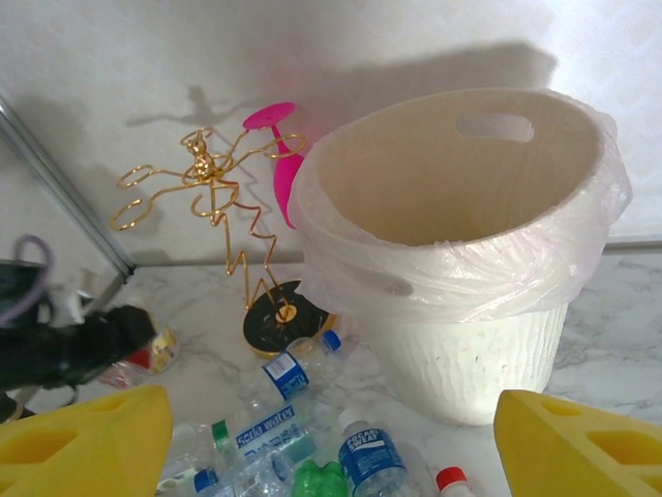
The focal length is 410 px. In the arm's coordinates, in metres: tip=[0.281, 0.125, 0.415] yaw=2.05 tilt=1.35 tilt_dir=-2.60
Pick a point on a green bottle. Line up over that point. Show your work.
Green bottle: pixel (313, 480)
Going straight down, the gripper lands: below the picture
Error right in the picture ≈ -0.121 m
Error up in the picture ≈ 0.137 m
Picture right, in the arm's axes = (cos(yaw), sin(yaw)) = (cos(2.05), sin(2.05)) = (-0.461, 0.887)
Picture up, in the arm's axes = (-sin(yaw), cos(yaw)) = (-0.887, -0.461)
Move = error right × picture right + error up × picture up = -0.121 × (-0.461, 0.887) + 0.137 × (-0.887, -0.461) = (-0.066, -0.170) m
Goal = tip + move = (0.281, 0.125) + (-0.066, -0.170) = (0.215, -0.045) m
Distance to move = √((-0.066)² + (-0.170)²) = 0.182 m
Lined up before the move (within 0.02 m)? 0.182 ≥ 0.02, so no
